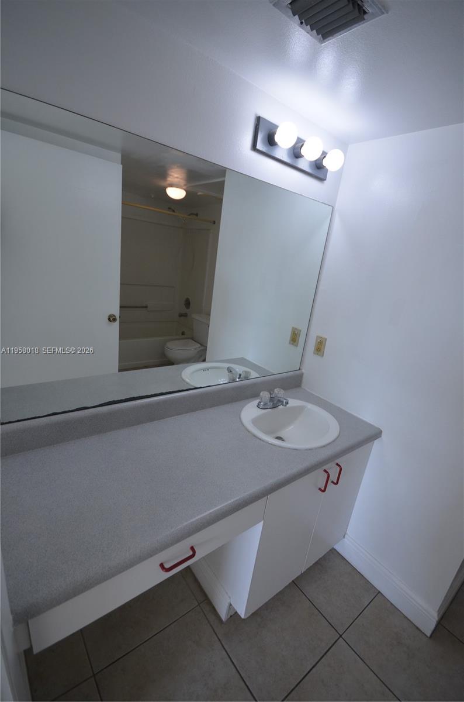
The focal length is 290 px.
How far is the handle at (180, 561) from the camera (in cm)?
81.9
